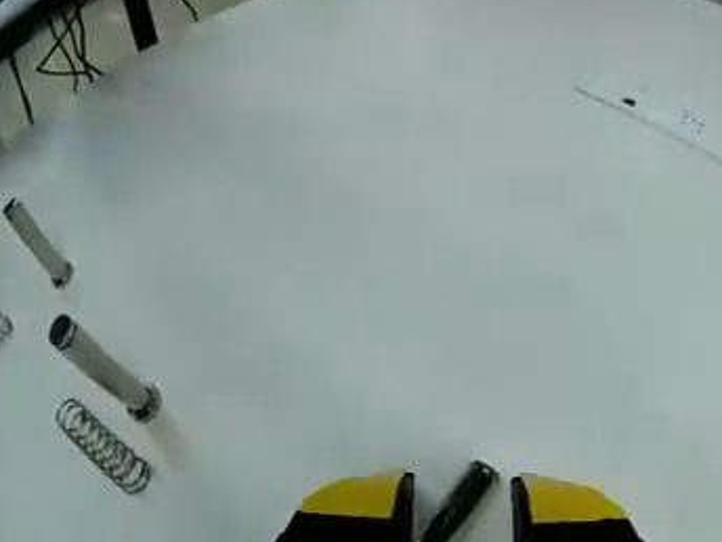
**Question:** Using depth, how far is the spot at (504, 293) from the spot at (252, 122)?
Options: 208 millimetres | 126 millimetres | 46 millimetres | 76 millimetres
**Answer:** 208 millimetres

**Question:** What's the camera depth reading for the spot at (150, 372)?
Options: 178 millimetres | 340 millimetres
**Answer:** 178 millimetres

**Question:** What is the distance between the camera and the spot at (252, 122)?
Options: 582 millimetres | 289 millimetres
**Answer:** 289 millimetres

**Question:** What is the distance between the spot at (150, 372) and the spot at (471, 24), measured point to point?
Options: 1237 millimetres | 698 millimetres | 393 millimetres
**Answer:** 393 millimetres

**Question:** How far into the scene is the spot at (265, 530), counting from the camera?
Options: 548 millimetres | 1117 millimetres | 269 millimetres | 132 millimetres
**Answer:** 132 millimetres

